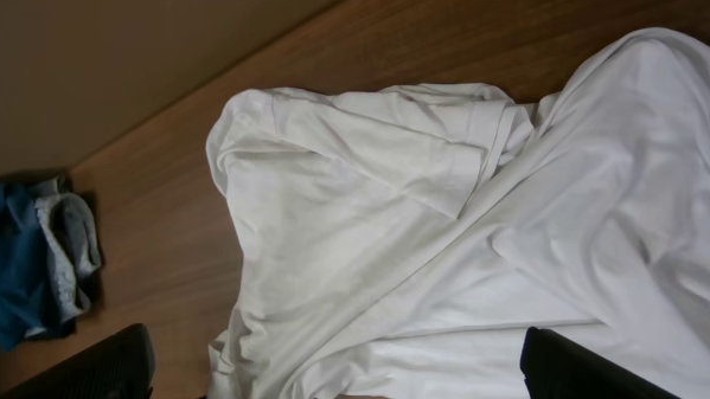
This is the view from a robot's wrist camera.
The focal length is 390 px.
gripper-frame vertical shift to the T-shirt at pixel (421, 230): down: 8 cm
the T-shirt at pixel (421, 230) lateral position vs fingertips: right: 6 cm
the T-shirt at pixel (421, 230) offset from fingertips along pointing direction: 21 cm
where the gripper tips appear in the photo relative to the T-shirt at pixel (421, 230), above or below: below
